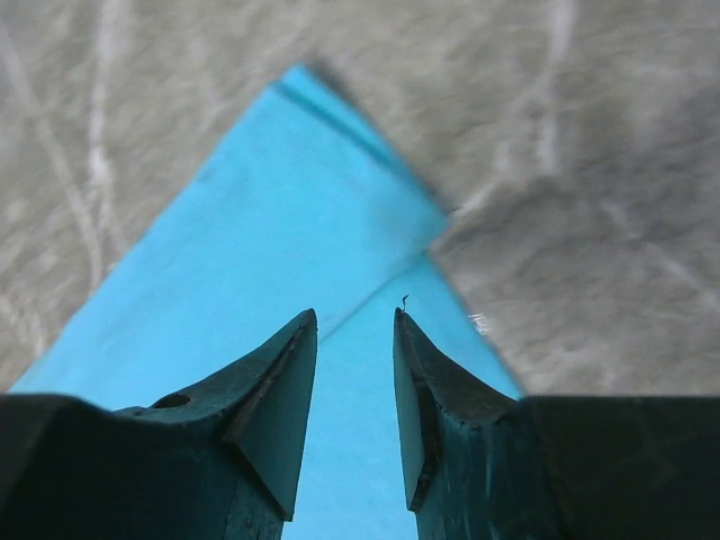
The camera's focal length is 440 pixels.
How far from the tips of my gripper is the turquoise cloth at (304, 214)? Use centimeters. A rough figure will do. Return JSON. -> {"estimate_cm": 6}
